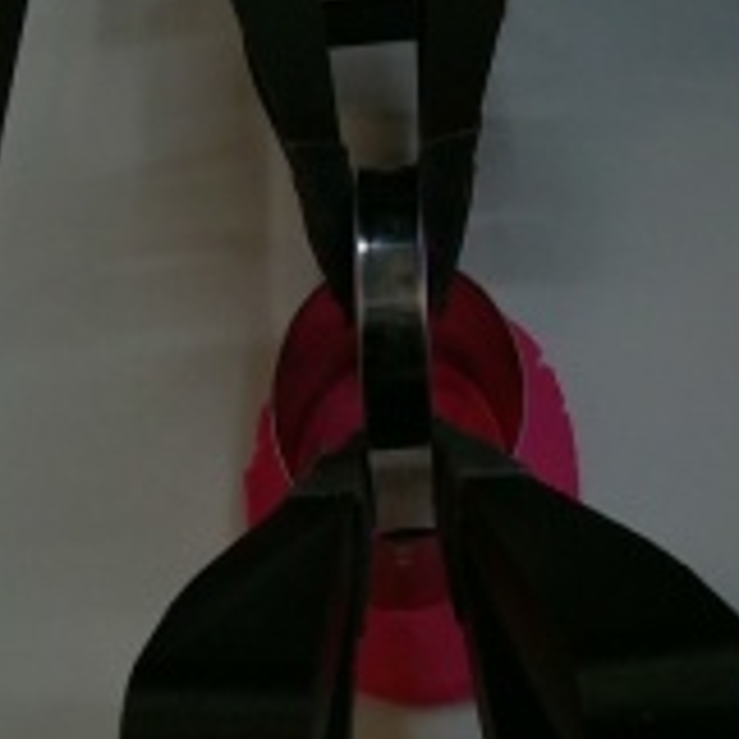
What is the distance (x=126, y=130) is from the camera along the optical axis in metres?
0.24

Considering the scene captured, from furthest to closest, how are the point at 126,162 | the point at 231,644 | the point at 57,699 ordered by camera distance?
the point at 126,162, the point at 57,699, the point at 231,644

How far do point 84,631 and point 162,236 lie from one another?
9.4 centimetres

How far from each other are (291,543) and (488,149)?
16.4 cm

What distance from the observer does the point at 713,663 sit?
72 millimetres

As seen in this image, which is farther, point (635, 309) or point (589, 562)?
point (635, 309)

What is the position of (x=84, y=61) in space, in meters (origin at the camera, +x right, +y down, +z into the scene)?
(-0.103, -0.083, 0.258)

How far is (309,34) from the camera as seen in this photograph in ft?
0.52

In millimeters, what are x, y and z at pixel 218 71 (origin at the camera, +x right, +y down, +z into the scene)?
(-54, -79, 254)

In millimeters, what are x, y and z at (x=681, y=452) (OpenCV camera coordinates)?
(84, 17, 193)

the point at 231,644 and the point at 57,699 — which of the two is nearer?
the point at 231,644

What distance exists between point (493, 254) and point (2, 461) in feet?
0.49

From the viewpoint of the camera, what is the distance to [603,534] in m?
0.10

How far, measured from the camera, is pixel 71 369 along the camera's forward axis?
20.7 centimetres

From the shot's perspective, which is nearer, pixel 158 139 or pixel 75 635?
pixel 75 635

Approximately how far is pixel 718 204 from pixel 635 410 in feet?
0.21

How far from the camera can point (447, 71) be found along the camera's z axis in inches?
6.38

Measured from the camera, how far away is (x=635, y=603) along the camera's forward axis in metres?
0.08

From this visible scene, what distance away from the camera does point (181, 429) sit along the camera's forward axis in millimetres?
198

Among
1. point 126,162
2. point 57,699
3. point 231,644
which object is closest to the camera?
point 231,644

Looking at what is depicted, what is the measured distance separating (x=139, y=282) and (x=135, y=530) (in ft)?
0.20

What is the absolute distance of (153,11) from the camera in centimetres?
26.7
